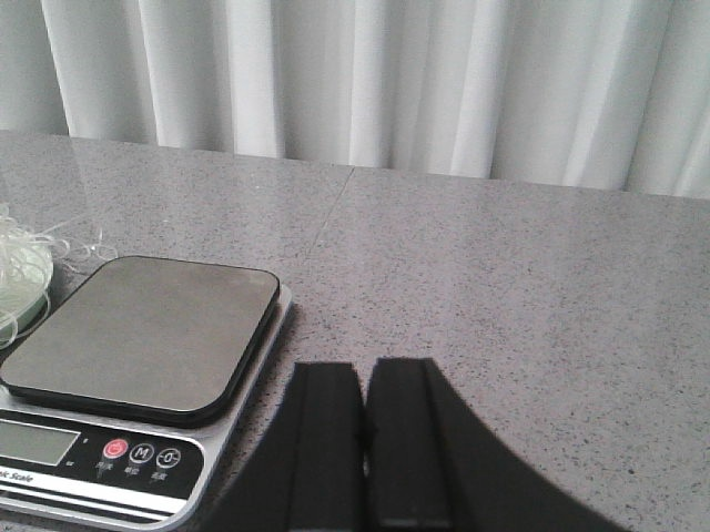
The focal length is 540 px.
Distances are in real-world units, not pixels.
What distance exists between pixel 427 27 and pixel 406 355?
1.380 ft

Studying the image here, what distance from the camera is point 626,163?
2.166ft

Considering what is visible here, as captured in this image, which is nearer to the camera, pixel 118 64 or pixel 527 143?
pixel 527 143

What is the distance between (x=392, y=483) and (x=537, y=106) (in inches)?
25.85

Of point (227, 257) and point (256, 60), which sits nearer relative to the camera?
point (227, 257)

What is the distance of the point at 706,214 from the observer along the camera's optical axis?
604 millimetres

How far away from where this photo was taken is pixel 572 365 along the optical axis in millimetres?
386

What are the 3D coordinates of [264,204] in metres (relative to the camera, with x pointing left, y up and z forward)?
(0.095, 0.053, 0.596)

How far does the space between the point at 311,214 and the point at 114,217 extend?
0.20 m

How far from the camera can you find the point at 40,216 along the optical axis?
0.55m

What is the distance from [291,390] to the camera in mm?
98

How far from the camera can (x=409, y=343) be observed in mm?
401

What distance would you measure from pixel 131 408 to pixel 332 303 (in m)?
0.18

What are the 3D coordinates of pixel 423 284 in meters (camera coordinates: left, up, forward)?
(-0.062, -0.027, 0.469)

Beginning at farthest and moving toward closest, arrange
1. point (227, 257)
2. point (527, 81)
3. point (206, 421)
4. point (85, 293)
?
point (527, 81)
point (227, 257)
point (85, 293)
point (206, 421)

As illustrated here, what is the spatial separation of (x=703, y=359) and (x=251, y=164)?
518 mm

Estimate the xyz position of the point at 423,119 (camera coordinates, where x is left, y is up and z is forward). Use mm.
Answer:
(-91, 170, 693)

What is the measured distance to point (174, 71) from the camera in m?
0.70

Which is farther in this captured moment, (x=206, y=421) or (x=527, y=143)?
(x=527, y=143)

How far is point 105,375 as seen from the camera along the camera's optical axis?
1.029 ft

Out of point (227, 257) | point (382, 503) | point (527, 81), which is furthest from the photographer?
point (527, 81)

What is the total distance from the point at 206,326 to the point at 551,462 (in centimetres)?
22.3

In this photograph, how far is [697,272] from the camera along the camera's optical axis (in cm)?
49.9
